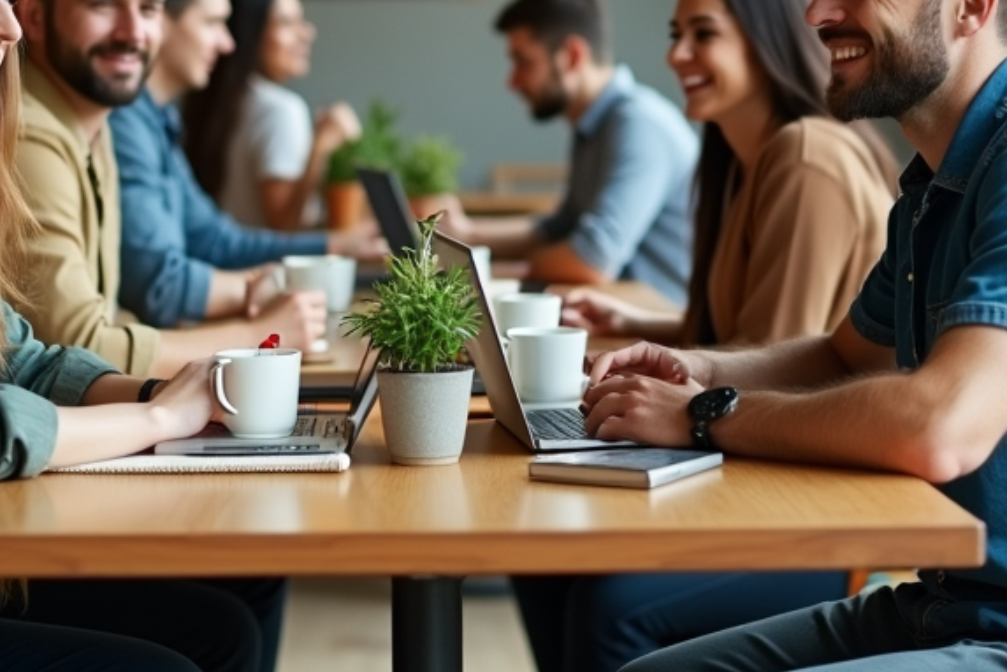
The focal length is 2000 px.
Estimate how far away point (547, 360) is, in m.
2.33
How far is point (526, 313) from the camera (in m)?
2.72
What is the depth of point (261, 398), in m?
2.05
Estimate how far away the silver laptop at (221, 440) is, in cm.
206.1
